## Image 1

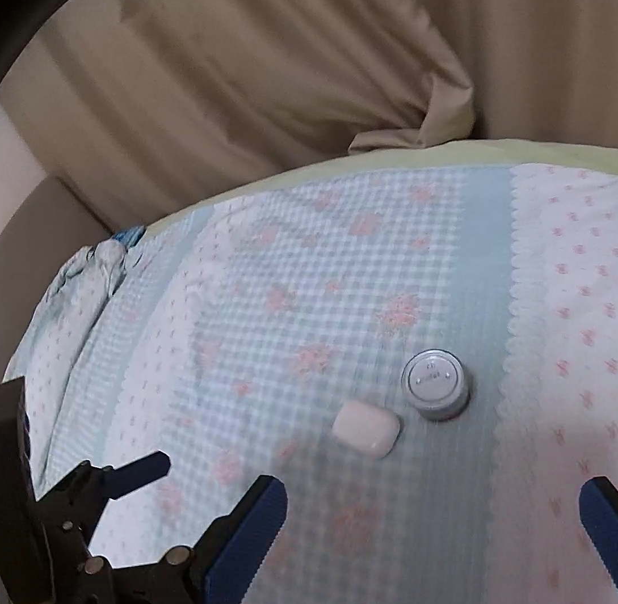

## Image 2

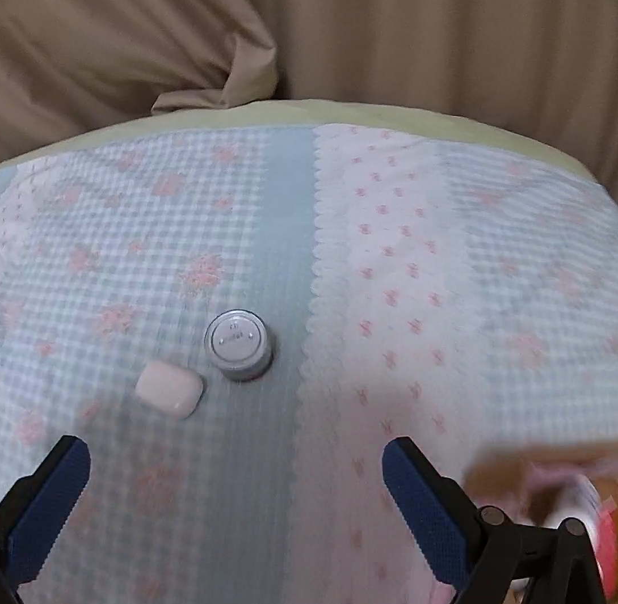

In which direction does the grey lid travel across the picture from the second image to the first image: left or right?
right

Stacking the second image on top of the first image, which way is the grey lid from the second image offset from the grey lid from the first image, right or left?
left

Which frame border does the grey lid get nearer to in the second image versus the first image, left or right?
left

